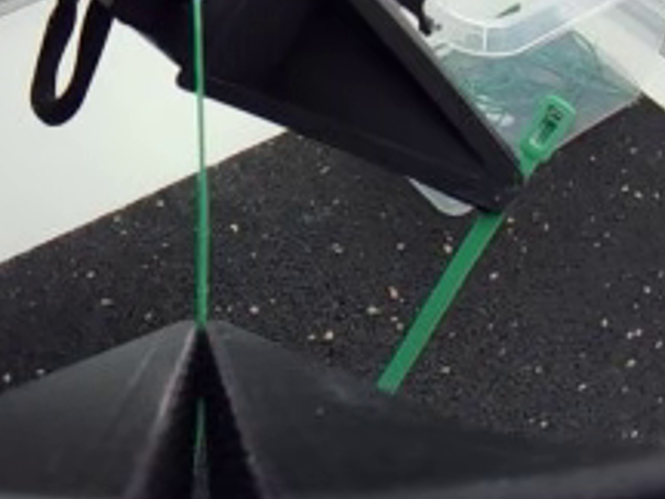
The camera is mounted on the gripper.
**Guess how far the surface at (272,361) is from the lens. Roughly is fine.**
9 cm

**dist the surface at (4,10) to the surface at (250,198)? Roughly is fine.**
41 cm

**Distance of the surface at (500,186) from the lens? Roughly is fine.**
16 cm

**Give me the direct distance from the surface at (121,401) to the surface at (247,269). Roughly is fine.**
38 cm

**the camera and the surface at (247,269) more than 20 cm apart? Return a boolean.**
true

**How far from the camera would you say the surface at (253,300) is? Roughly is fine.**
44 cm

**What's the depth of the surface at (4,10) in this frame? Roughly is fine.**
67 cm

